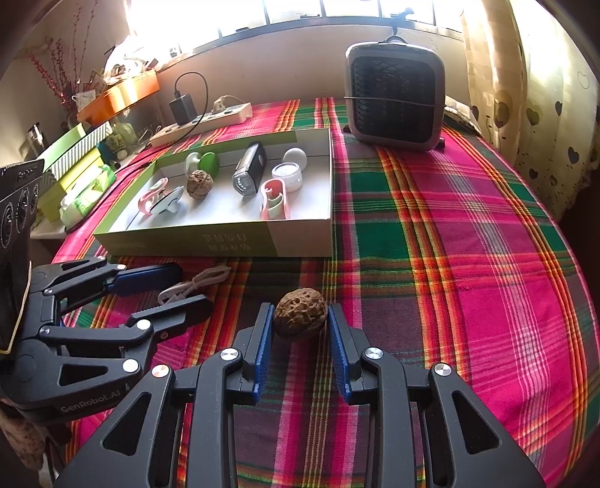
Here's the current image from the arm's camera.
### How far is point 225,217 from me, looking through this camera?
~20 cm

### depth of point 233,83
~49 cm

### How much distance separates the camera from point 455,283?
~13 cm

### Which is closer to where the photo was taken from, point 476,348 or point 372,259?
Point 476,348

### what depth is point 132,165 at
~39 cm

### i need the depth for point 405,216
~17 cm

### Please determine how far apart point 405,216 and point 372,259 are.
~5 cm

